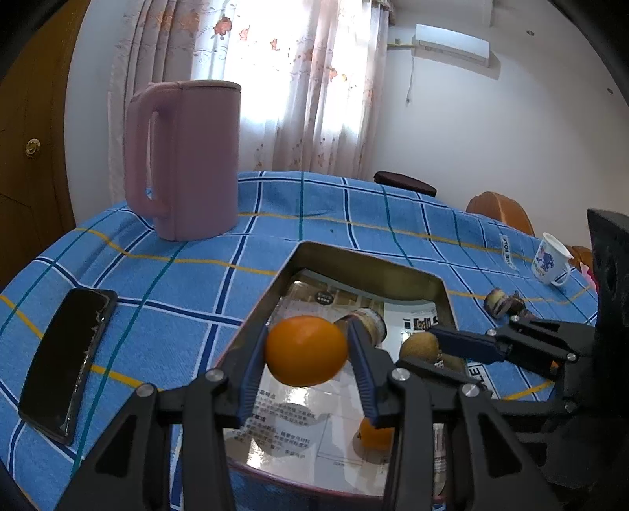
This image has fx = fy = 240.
- For point (481, 378) and point (222, 143), whose distance to the camera is larger?
- Point (222, 143)
- Give me the difference in range between point (320, 206) and point (143, 123), the first being farther. (in cm) Roughly is fine.
- 23 centimetres
- For this image, determine the depth of point (136, 137). (in cm) Roughly is fine.
- 17 centimetres
- Using depth, how far is point (265, 182) from point (481, 378), in cm? Roughly is fine.
- 43 centimetres
- Find the distance between point (301, 158) and the camera. (in cm) Roughly is fine.
- 137 centimetres
- does the camera sit more than 19 centimetres from point (265, 182)
(Y/N)
- Y
